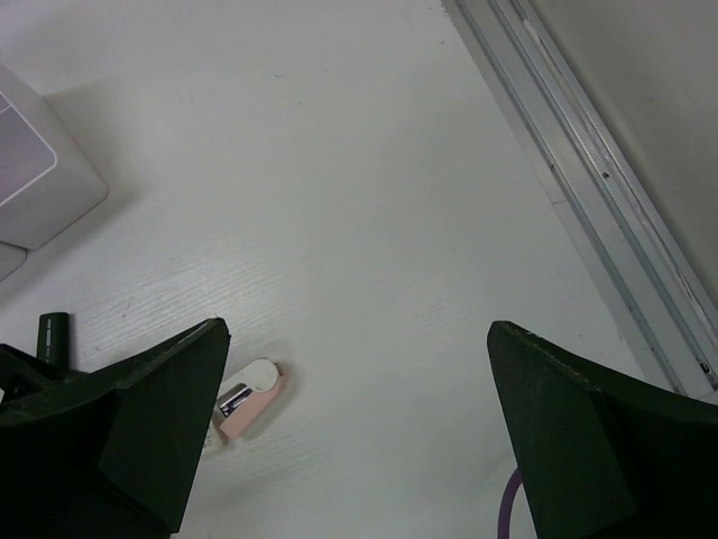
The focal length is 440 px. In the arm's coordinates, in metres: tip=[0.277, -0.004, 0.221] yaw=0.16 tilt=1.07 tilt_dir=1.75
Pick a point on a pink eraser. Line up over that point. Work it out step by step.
Pink eraser: at (252, 400)
Where the gripper would land: (374, 350)
Offset right in the image ~ -0.095 m
Offset up in the image ~ -0.038 m
Image right, in the arm's axes = (cos(yaw), sin(yaw)) = (cos(0.16), sin(0.16)) = (0.987, 0.159)
Image up, in the arm's axes = (-sin(yaw), cos(yaw)) = (-0.159, 0.987)
Move = offset right * image right + offset up * image up = -0.095 * (0.987, 0.159) + (-0.038) * (-0.159, 0.987) = (-0.088, -0.053) m
New position = tip + move = (0.277, -0.004) + (-0.088, -0.053) = (0.189, -0.057) m
Length of the move = sqrt((-0.088)**2 + (-0.053)**2) = 0.103 m
Already lined up (within 0.02 m)? 0.103 >= 0.02, so no
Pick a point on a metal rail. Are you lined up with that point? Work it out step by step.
Metal rail: at (606, 213)
Where the gripper would land: (374, 350)
Offset right in the image ~ 0.214 m
Offset up in the image ~ 0.120 m
Image right, in the arm's axes = (cos(yaw), sin(yaw)) = (cos(0.16), sin(0.16)) = (0.987, 0.159)
Image up, in the arm's axes = (-sin(yaw), cos(yaw)) = (-0.159, 0.987)
Move = offset right * image right + offset up * image up = 0.214 * (0.987, 0.159) + 0.120 * (-0.159, 0.987) = (0.192, 0.152) m
New position = tip + move = (0.277, -0.004) + (0.192, 0.152) = (0.469, 0.148) m
Length of the move = sqrt(0.192**2 + 0.152**2) = 0.245 m
Lined up (within 0.02 m)? 0.245 >= 0.02, so no
